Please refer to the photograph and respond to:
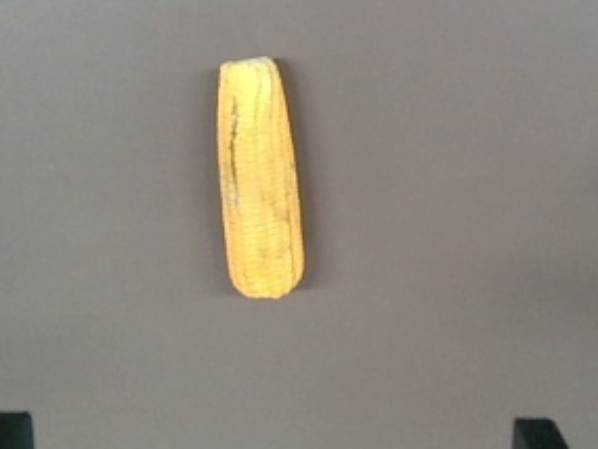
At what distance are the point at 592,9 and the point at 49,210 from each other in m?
0.389

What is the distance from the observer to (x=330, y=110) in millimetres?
537

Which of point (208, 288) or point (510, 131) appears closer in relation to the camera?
point (510, 131)

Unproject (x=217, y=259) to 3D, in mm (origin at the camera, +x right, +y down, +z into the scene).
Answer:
(-56, 23, 569)

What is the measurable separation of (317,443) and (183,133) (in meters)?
0.242

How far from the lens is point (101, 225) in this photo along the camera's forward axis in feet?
1.862

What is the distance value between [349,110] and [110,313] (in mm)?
220

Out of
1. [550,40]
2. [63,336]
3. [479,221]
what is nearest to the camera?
[550,40]

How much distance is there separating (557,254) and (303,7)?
9.47 inches

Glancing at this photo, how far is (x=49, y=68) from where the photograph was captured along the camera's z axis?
1.775 ft

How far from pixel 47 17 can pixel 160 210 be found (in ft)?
0.488

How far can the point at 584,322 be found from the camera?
0.565 metres

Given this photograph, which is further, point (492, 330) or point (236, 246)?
point (492, 330)

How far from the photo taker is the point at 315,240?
56.1 centimetres

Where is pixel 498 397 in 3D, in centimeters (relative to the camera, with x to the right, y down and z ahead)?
(14.1, 12.2, 58.3)

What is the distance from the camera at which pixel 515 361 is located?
57.5 cm

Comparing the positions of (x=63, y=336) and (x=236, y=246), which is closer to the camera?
(x=236, y=246)

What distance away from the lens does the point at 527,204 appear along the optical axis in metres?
0.546

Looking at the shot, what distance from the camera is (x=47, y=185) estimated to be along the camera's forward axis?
562mm

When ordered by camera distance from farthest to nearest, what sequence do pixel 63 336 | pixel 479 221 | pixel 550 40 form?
1. pixel 63 336
2. pixel 479 221
3. pixel 550 40

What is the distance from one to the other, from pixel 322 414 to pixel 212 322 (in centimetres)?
10.3

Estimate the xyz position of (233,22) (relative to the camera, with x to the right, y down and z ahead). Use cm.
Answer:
(-4.3, -13.3, 52.6)

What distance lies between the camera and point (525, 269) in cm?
55.8
